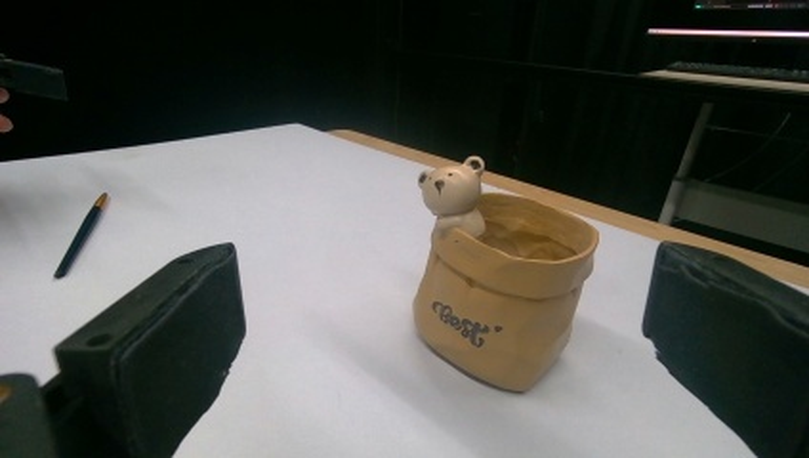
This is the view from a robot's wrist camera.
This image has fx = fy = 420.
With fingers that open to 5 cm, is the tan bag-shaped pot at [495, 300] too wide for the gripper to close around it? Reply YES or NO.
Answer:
YES.
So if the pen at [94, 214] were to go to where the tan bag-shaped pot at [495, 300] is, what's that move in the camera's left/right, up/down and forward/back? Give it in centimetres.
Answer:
Right 29.8 cm, down 4.4 cm and back 15.8 cm.
